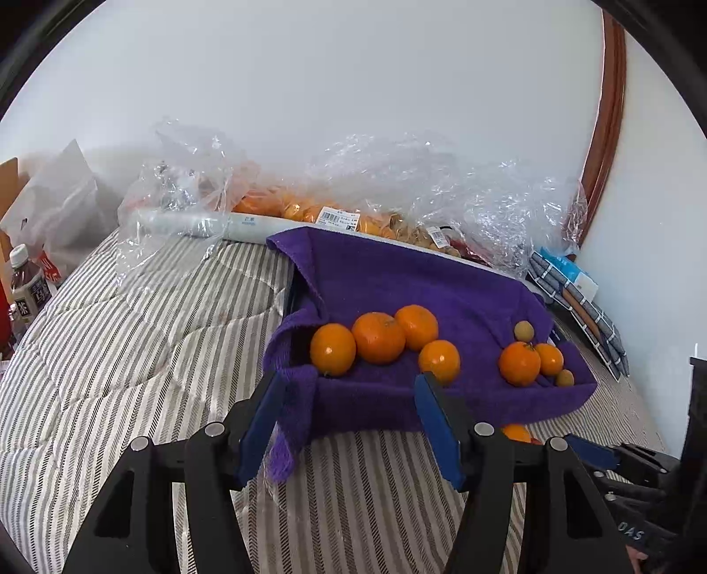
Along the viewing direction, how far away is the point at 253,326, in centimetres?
20.6 cm
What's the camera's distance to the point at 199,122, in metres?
0.315 m
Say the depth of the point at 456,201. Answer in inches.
15.7 in
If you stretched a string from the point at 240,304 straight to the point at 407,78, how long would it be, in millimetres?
437 mm
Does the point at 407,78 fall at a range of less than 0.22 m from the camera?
no
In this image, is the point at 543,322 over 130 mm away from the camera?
yes
